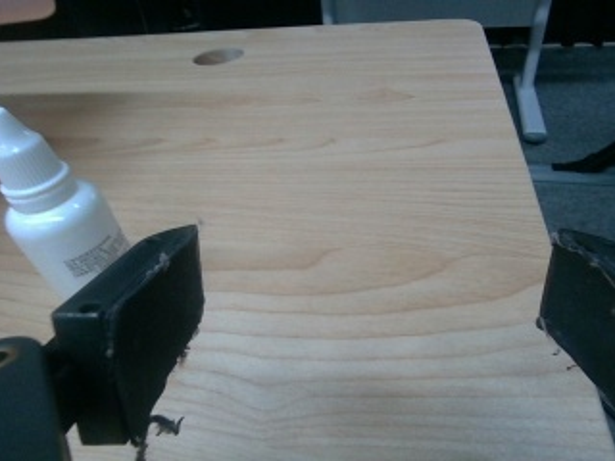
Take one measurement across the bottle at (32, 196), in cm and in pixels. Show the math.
Actual size ≈ 2.8 cm
Edge pixels: (4, 220), (70, 167)
Size in pixels = sqrt((70 - 4)^2 + (220 - 167)^2) = 85 px
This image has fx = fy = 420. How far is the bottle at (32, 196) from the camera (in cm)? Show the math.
Depth = focal length * actual size / size in pixels = 420 * 2.8 / 85 = 13.8 cm
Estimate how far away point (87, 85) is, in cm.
38.7
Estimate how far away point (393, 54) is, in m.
0.365
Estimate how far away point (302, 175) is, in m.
0.234
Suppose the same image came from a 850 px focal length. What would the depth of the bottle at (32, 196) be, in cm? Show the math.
Depth = focal length * actual size / size in pixels = 850 * 2.8 / 85 = 28.0 cm
